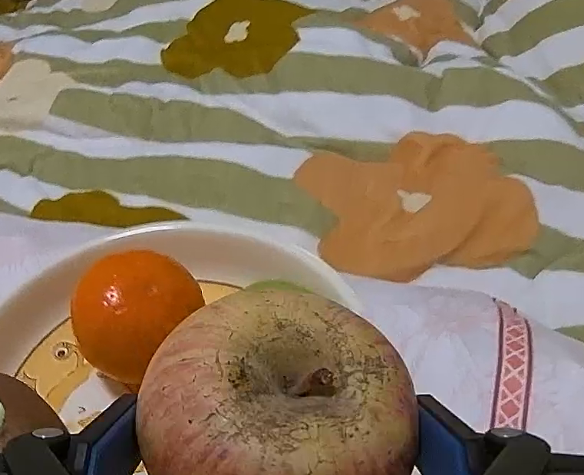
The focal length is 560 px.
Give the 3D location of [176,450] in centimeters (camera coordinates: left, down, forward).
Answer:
(2.2, 4.1, 10.4)

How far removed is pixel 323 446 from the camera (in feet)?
0.334

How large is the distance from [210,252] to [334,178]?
0.390m

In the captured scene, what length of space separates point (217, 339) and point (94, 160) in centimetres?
70.1

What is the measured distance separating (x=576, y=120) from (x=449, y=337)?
626mm

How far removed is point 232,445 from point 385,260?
0.487 m

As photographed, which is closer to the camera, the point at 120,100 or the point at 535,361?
the point at 535,361

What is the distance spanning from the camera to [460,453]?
9.9cm

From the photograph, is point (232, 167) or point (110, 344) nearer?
point (110, 344)

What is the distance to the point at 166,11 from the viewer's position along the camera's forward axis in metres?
1.033

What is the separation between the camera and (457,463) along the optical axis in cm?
9.9

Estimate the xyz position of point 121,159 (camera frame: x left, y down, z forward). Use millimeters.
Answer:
(228, -106, 745)

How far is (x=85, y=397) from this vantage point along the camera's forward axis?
254 millimetres

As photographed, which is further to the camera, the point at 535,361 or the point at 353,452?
the point at 535,361

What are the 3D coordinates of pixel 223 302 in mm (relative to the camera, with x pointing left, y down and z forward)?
(15, 15, 129)

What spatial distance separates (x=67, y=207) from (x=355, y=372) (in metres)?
0.647

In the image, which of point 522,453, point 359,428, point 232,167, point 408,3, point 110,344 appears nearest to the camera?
point 522,453

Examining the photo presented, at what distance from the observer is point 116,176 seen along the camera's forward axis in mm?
722

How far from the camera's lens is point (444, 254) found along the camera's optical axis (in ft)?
1.886

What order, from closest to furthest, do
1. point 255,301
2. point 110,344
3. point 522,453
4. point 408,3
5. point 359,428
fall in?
point 522,453 < point 359,428 < point 255,301 < point 110,344 < point 408,3

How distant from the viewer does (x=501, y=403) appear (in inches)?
9.54

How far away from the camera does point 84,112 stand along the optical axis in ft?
2.692

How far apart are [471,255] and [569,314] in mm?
121
